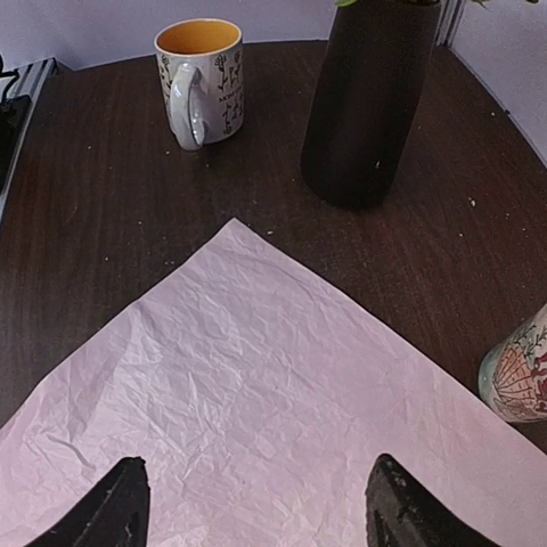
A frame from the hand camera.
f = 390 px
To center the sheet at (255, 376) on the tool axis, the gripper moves 2 millimetres to the right and 103 millimetres down.
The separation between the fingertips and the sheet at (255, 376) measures 198 millimetres.
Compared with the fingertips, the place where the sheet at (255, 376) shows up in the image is higher.
